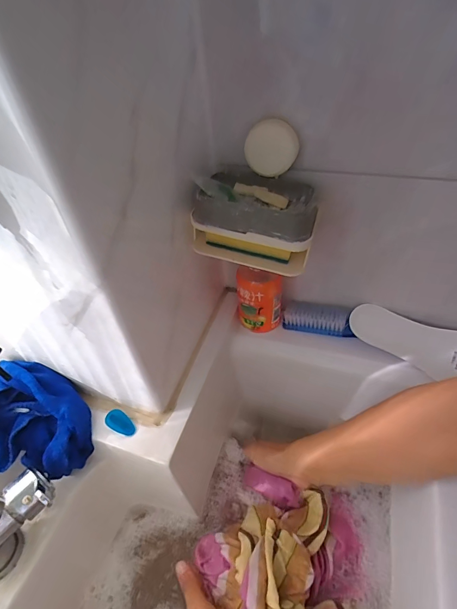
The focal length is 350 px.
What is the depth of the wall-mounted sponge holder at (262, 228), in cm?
38.8
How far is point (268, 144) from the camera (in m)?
0.367
